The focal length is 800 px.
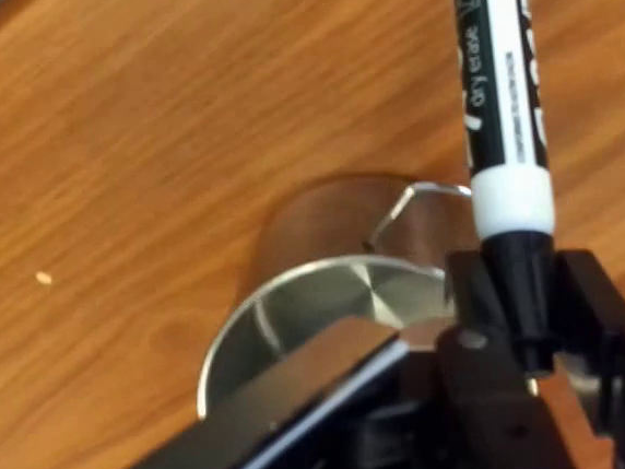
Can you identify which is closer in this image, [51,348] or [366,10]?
[366,10]

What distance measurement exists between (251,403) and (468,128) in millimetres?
85

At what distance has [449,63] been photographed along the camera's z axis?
25.6 centimetres

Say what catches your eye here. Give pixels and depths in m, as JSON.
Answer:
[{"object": "black-and-white dry-erase pen", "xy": [496, 37], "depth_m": 0.168}]

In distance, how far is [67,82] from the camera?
27.4 cm

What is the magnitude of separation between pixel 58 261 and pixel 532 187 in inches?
7.84

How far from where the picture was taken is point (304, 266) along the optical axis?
221 mm

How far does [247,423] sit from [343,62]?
0.570 ft

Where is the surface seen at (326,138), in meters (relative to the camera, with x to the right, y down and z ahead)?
(0.005, -0.033, 0.271)

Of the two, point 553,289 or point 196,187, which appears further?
point 196,187

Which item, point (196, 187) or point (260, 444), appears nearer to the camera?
point (260, 444)

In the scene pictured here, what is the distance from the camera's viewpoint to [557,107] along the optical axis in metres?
0.257

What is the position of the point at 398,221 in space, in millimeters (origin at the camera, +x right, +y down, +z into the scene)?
(26, -4, 240)

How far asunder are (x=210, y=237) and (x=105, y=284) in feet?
0.147

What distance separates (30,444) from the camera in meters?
0.340

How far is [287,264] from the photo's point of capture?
228 mm

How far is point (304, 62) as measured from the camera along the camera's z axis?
0.262m

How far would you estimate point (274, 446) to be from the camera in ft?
0.337
